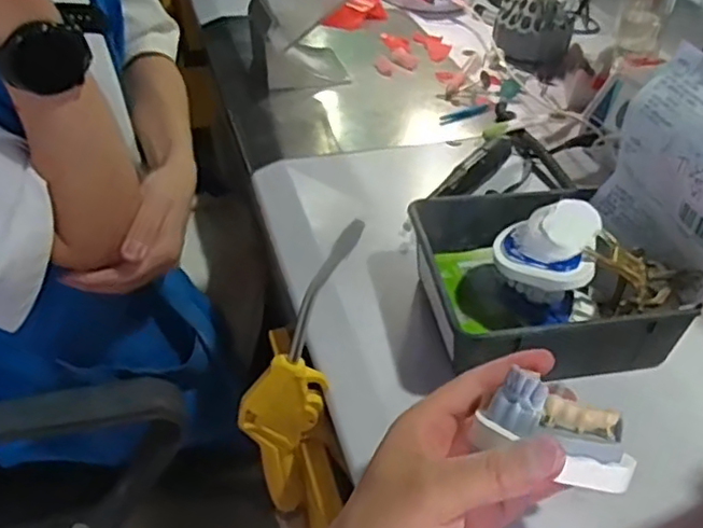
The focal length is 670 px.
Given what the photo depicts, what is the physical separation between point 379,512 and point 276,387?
17.0 centimetres

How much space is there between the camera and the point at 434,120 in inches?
29.81

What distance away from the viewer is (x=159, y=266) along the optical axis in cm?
58.5

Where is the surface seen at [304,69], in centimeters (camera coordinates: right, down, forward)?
(-4.9, -21.2, 77.0)

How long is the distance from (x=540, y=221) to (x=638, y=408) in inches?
5.67

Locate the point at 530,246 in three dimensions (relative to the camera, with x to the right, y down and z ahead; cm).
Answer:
(11.8, -1.2, 43.6)

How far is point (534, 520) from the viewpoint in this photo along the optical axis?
36.8 cm

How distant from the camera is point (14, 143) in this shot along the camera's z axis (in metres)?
0.50

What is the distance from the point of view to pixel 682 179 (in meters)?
0.43

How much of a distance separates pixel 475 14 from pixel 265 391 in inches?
29.49

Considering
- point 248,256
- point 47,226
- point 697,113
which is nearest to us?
point 697,113

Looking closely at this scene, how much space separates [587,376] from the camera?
1.497ft

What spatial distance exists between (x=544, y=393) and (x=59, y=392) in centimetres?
52.0

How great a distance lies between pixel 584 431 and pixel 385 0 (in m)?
0.87

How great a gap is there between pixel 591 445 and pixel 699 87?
0.28m

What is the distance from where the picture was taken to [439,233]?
0.53 metres

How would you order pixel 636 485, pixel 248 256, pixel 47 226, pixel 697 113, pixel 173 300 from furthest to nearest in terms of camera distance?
pixel 248 256 → pixel 173 300 → pixel 47 226 → pixel 697 113 → pixel 636 485

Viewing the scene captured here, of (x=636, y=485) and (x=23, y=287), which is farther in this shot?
(x=23, y=287)

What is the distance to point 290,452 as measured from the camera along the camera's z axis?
18.97 inches

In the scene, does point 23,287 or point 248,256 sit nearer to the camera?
point 23,287

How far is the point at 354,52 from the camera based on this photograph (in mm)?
863

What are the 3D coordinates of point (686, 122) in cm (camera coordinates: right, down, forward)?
(22.4, -9.5, 43.9)
